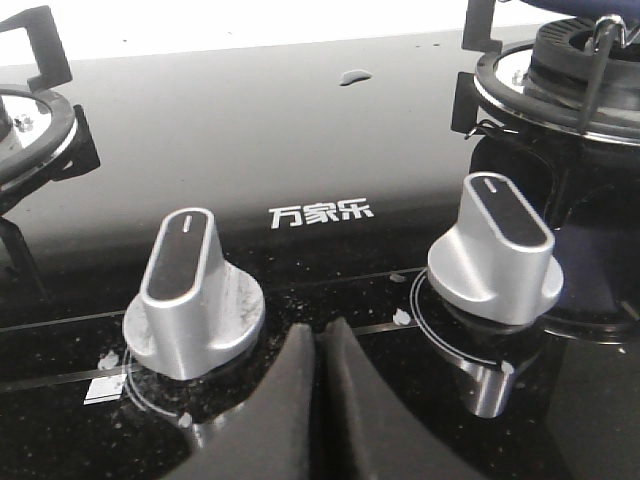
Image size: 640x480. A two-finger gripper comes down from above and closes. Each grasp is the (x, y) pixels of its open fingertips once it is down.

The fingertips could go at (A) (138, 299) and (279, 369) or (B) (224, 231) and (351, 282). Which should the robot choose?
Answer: A

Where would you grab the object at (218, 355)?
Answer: [[128, 290], [296, 380]]

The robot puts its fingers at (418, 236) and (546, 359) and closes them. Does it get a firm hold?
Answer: Yes

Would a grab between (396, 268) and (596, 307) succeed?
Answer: Yes

